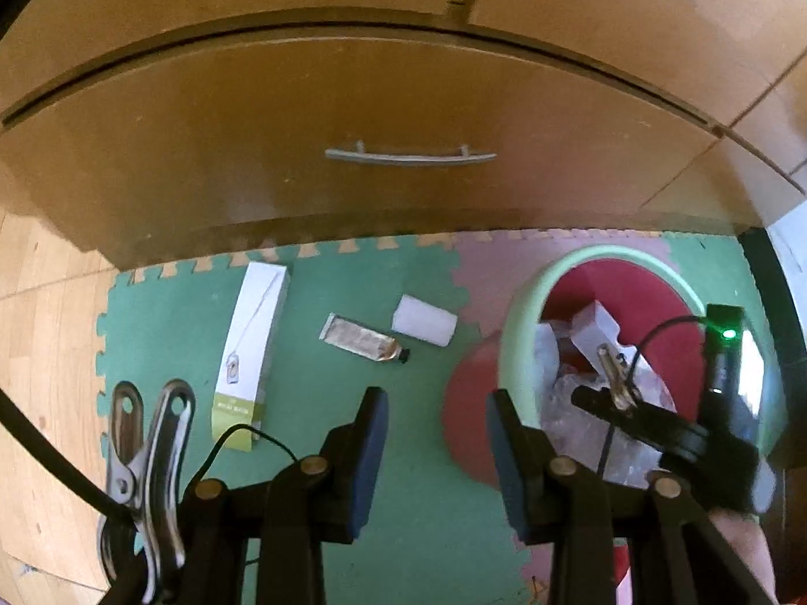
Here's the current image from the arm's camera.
[request] In screen terms, is the drawer handle up or down from the bin at x=524, y=311?
[A] down
[B] up
[reply] B
[request] Direction check: does moving the long white box at x=252, y=351 to the drawer handle mean going left or right in the image?
[A] left
[B] right
[reply] B
[request] left or right: which way does the bin at x=524, y=311 go to reach the squeezed tube?
[A] left
[B] right
[reply] A
[request] Tell me whether the drawer handle needs to go down or up in the image to reach the small white packet.
[A] down
[B] up
[reply] A
[request] Would you say the small white packet is narrower than 40 mm?
[A] Yes
[B] No
[reply] B
[request] Looking at this image, is the long white box at x=252, y=351 placed to the right or the left of the small white packet?
[A] left
[B] right
[reply] A
[request] Imagine the robot picked up the small white packet and placed it at the bin at x=524, y=311. Would it have moved the object closer to the camera or farther from the camera?
[A] farther
[B] closer
[reply] B
